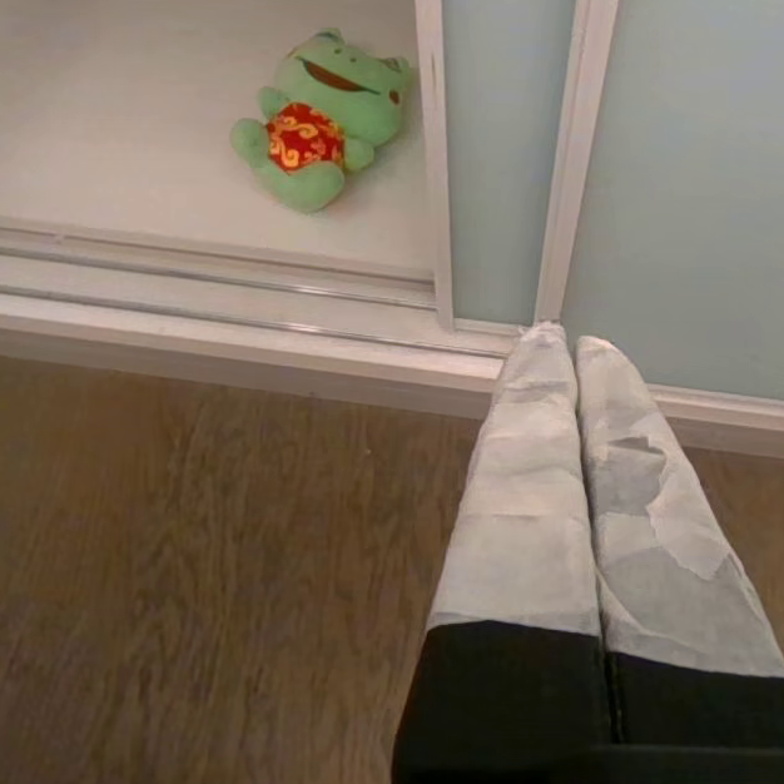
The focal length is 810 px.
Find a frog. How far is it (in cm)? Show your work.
Position in the image: (335, 93)
Edge pixels: (264, 187), (373, 55)
Size in pixels = sqrt((373 - 264)^2 + (187 - 55)^2) = 171 px
Physical size: about 16.1 cm
Depth = focal length * physical size / size in pixels = 810 * 16.1 / 171 = 76.3 cm
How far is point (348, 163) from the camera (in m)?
0.741
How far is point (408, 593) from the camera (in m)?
0.692
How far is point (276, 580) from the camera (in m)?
0.694
